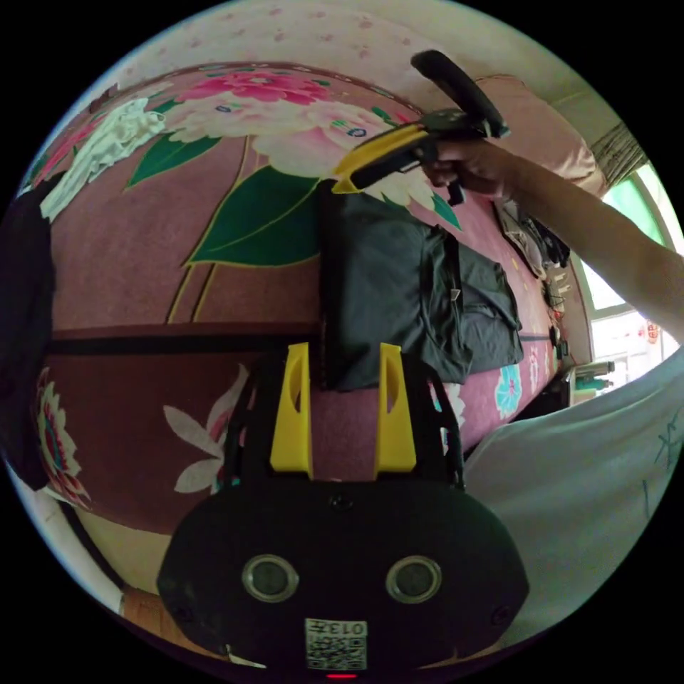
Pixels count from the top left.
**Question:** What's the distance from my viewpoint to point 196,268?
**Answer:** 15.6 cm

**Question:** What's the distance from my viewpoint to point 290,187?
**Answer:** 21.4 cm

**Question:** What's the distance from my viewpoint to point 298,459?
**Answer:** 6.3 cm

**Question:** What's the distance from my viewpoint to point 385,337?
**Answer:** 21.3 cm

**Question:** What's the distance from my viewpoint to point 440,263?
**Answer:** 28.2 cm

